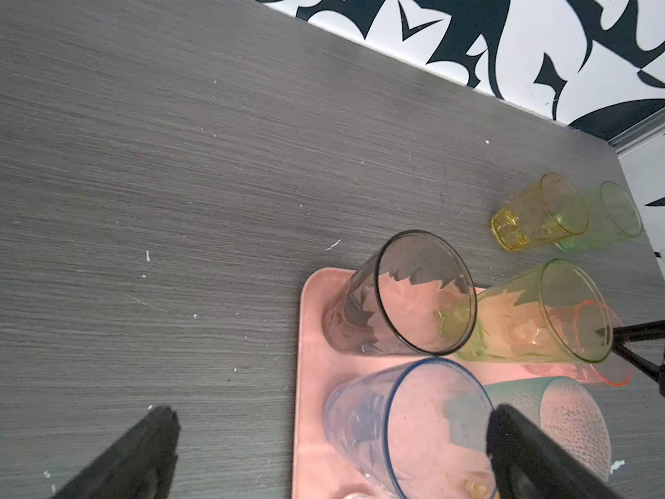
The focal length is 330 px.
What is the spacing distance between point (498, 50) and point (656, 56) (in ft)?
0.964

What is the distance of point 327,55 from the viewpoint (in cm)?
47.7

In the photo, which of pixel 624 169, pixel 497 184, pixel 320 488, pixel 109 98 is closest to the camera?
pixel 320 488

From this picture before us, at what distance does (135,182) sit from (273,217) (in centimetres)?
13.8

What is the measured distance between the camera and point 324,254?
366mm

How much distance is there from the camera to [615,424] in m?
0.447

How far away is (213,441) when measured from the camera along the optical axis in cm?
27.1

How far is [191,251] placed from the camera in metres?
0.313

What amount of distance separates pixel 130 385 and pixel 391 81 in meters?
0.501

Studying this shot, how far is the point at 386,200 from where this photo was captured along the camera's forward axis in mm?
427

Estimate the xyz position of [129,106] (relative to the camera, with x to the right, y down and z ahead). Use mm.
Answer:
(-215, -141, 336)

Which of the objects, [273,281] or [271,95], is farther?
[271,95]

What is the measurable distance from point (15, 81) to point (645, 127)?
1.074 metres

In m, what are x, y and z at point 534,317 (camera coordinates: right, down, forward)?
(0.168, 0.053, 0.274)

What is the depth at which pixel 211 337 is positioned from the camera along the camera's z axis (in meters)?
0.295

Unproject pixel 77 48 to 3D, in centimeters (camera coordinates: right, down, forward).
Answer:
(-27.0, -19.9, 33.4)

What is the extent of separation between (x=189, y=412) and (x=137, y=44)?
1.222ft

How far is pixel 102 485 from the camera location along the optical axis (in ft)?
0.224

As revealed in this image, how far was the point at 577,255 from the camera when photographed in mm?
546

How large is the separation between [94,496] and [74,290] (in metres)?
0.261

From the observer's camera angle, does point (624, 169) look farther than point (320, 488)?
Yes

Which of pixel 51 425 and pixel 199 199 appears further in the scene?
pixel 199 199

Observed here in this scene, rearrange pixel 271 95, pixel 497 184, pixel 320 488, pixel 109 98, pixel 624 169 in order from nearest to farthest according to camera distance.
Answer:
pixel 320 488, pixel 109 98, pixel 271 95, pixel 497 184, pixel 624 169
